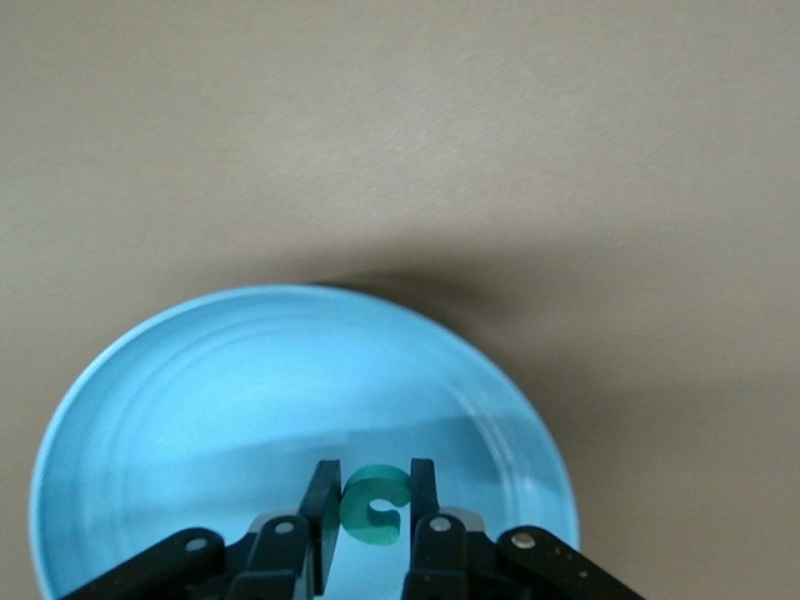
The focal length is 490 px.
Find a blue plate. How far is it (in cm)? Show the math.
Position in the image: (201, 421)
Endpoints: (40, 453), (529, 405)
Size in the image = sqrt((529 - 40)^2 + (453 - 405)^2) = 491 px
Physical size ≈ 16.9 cm
Depth = focal length * physical size / size in the image = 490 * 16.9 / 491 = 16.9 cm
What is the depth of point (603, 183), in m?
0.171
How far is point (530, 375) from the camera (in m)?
0.185
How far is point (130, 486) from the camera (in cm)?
19.0
